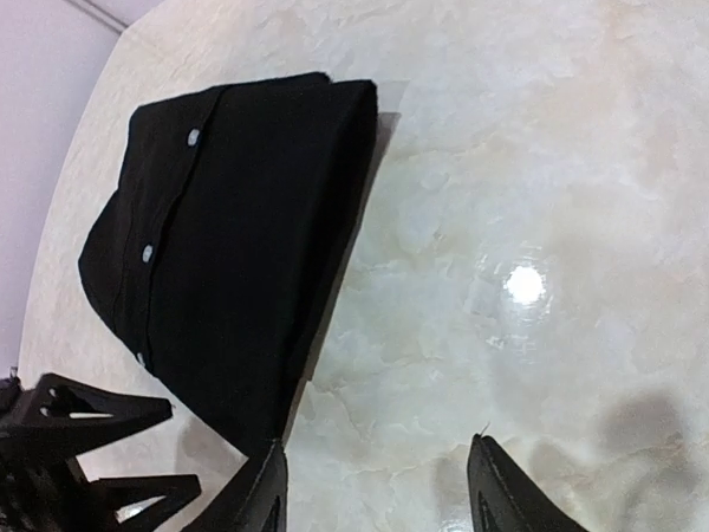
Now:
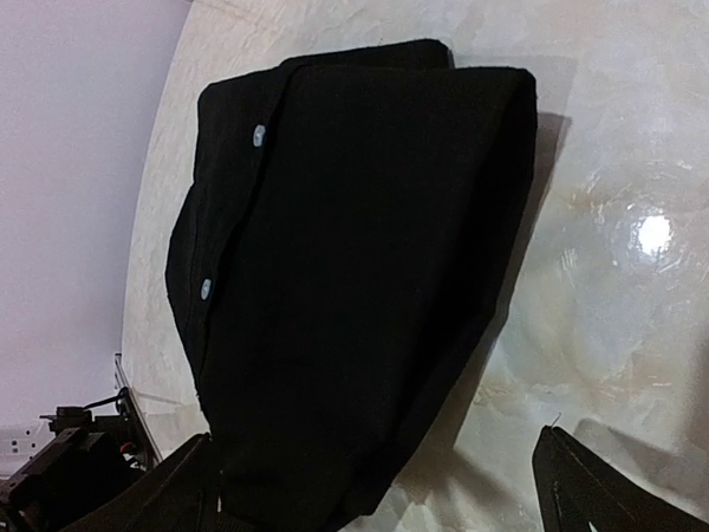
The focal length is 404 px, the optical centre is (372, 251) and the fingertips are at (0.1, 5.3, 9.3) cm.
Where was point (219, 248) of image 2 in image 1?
[161, 218]
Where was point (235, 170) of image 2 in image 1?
[173, 162]
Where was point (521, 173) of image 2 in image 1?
[368, 139]
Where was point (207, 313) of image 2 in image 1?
[151, 269]
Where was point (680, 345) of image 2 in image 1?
[462, 223]
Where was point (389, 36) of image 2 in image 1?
[291, 70]
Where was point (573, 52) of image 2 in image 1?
[406, 77]
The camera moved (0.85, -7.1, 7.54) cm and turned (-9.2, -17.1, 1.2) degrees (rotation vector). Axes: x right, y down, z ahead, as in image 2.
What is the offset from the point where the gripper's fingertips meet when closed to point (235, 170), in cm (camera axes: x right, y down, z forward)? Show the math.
Same point in image 1: (173, 162)
Lens distortion: too large to triangulate
Depth: about 21.3 cm
Right of the camera: about -7.6 cm
Down from the camera: about -4.5 cm
From the fingertips = (right, down, depth) - fingertips = (-7.6, -4.5, 21.3) - (0.1, 5.3, 9.3) = (-7.7, -9.8, 12.0) cm
If I closed now, would that point be between the fingertips? no
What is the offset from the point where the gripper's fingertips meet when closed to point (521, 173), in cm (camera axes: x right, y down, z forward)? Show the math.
Same point in image 1: (368, 139)
Lens distortion: small
With the camera's turn undone = (368, 139) rotated by (9.2, 17.1, -1.2) degrees = (492, 57)
Shift in y = 57 - 173 = -116 px
Pixels from centre = 57 - 251 = -194 px
Depth = (focal length * move down - pixels from centre * move ahead) / shift = (404 * (-7.1) - (-194) * 7.54) / (-116) = (-2868.4 - (-1462.76)) / (-116) = -1405.64 / (-116) = 12.1 cm
Right of the camera: about 4.8 cm
Down from the camera: about -2.5 cm
From the fingertips = (right, down, depth) - fingertips = (4.8, -2.5, 12.1) - (0.1, 5.3, 9.3) = (4.7, -7.8, 2.8) cm
If I closed now, would that point be between the fingertips? no
